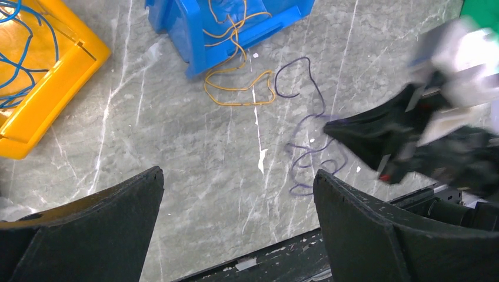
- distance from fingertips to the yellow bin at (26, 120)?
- Approx. 0.179 m.
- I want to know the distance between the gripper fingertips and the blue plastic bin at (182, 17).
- Approx. 0.122 m.
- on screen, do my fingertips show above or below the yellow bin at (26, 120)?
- Below.
